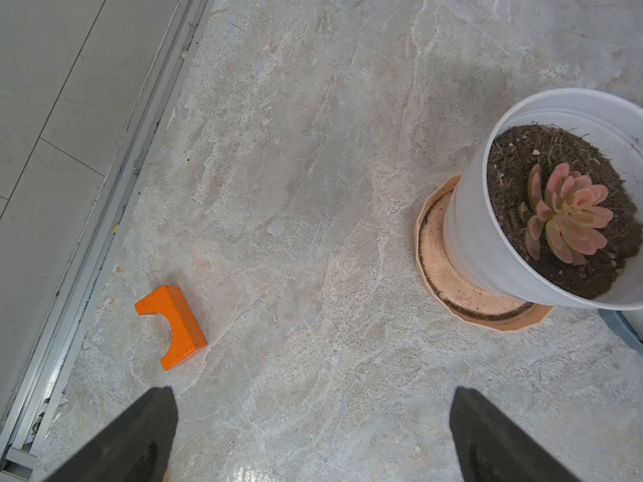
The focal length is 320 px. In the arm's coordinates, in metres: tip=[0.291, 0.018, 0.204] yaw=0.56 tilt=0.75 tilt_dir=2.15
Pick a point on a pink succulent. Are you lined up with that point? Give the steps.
Pink succulent: pixel (569, 215)
Where the gripper would land if it went straight down: (317, 343)
Error right in the image ≈ 0.163 m
Error up in the image ≈ 0.082 m
Image right, in the arm's axes = (cos(yaw), sin(yaw)) = (cos(0.56), sin(0.56)) = (0.847, 0.531)
Image up, in the arm's axes = (-sin(yaw), cos(yaw)) = (-0.531, 0.847)
Move = error right × image right + error up × image up = 0.163 × (0.847, 0.531) + 0.082 × (-0.531, 0.847) = (0.095, 0.156) m
Target = tip + move = (0.291, 0.018) + (0.095, 0.156) = (0.386, 0.174) m
Distance to move = √(0.095² + 0.156²) = 0.183 m
Lined up (within 0.02 m)? 0.183 ≥ 0.02, so no
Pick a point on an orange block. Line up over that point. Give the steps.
Orange block: pixel (166, 302)
Where the gripper would land if it went straight down: (317, 343)
Error right in the image ≈ -0.126 m
Error up in the image ≈ 0.033 m
Image right, in the arm's axes = (cos(yaw), sin(yaw)) = (cos(0.56), sin(0.56)) = (0.847, 0.531)
Image up, in the arm's axes = (-sin(yaw), cos(yaw)) = (-0.531, 0.847)
Move = error right × image right + error up × image up = -0.126 × (0.847, 0.531) + 0.033 × (-0.531, 0.847) = (-0.124, -0.039) m
Target = tip + move = (0.291, 0.018) + (-0.124, -0.039) = (0.167, -0.021) m
Distance to move = √((-0.124)² + (-0.039)²) = 0.130 m
Already lined up (within 0.02 m)? 0.130 ≥ 0.02, so no
